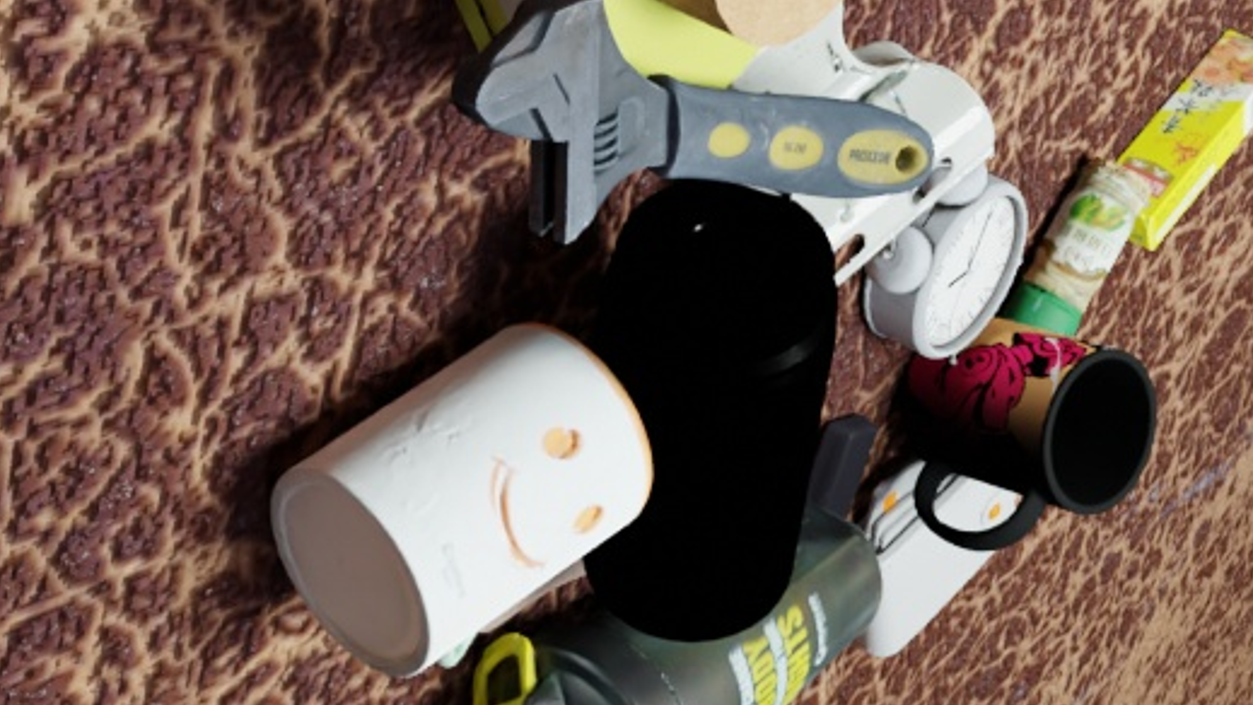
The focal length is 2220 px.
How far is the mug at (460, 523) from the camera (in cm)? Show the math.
Opposite edges: (308, 606), (627, 392)
Real size across the line of sight ≈ 13.2 cm
Size in the image = √((627 − 308)² + (606 − 392)²) = 384 px
Distance = focal length × real size ÷ size in the image = 2220 × 13.2 ÷ 384 = 76.3 cm
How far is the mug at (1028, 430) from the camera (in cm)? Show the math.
Opposite edges: (900, 383), (1154, 444)
Real size across the line of sight ≈ 12.9 cm
Size in the image = √((1154 − 900)² + (444 − 383)²) = 261 px
Distance = focal length × real size ÷ size in the image = 2220 × 12.9 ÷ 261 = 109.7 cm
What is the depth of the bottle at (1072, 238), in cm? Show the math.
Opposite edges: (1131, 163), (1035, 330)
Real size across the line of sight ≈ 10.2 cm
Size in the image = √((1131 − 1035)² + (330 − 163)²) = 193 px
Distance = focal length × real size ÷ size in the image = 2220 × 10.2 ÷ 193 = 117.3 cm
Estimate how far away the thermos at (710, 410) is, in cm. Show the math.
Opposite edges: (740, 187), (661, 638)
Real size across the line of sight ≈ 17.0 cm
Size in the image = √((740 − 661)² + (638 − 187)²) = 458 px
Distance = focal length × real size ÷ size in the image = 2220 × 17.0 ÷ 458 = 82.4 cm
